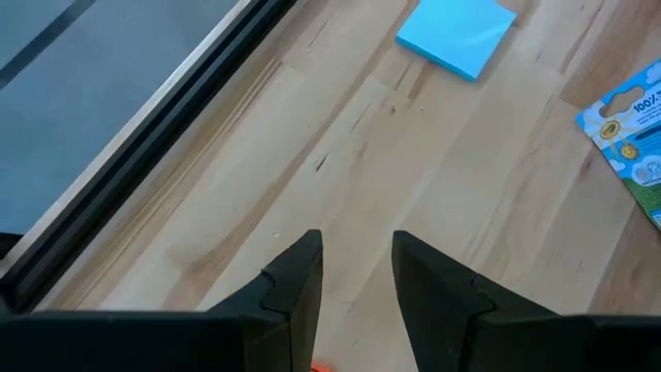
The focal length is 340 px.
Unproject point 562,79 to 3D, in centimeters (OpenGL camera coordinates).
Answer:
(19.5, 9.4, -28.1)

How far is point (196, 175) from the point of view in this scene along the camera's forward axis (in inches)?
10.35

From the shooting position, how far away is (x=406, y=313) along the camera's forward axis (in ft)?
0.30

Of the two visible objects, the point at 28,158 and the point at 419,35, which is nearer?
the point at 419,35

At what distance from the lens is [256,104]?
0.28 m

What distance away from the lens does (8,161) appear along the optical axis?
4.207ft

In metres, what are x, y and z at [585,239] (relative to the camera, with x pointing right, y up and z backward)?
(0.186, -0.037, -0.244)

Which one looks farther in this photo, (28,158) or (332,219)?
(28,158)

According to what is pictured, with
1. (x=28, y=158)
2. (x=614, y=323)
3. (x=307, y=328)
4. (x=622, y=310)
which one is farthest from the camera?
(x=28, y=158)

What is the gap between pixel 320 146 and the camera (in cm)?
26.8

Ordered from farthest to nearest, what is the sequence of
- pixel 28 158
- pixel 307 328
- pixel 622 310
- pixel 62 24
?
1. pixel 62 24
2. pixel 28 158
3. pixel 622 310
4. pixel 307 328

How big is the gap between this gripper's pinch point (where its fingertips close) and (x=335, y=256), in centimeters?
13.8

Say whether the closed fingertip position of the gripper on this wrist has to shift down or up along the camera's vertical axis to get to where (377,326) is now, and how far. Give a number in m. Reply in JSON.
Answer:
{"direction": "down", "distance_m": 0.075}

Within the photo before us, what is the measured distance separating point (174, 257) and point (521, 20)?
1.166 ft

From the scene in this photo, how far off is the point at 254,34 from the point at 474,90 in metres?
0.20

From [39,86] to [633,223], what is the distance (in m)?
1.89

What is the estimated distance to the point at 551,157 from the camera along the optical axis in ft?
0.86

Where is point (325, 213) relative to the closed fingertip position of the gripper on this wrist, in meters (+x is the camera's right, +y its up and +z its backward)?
(-0.015, 0.001, -0.144)

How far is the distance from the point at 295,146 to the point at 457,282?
0.698 ft

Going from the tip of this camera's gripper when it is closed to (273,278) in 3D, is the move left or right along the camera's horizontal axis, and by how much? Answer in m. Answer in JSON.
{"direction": "left", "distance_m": 0.023}

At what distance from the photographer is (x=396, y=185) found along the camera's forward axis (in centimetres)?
25.8

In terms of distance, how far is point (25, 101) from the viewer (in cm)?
135.4

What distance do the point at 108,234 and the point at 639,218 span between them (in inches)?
15.72

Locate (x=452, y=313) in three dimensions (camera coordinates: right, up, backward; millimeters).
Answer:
(24, -25, -66)

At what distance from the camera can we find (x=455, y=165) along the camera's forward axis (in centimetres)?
26.1

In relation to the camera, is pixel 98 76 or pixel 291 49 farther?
pixel 98 76

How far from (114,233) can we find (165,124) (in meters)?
0.09
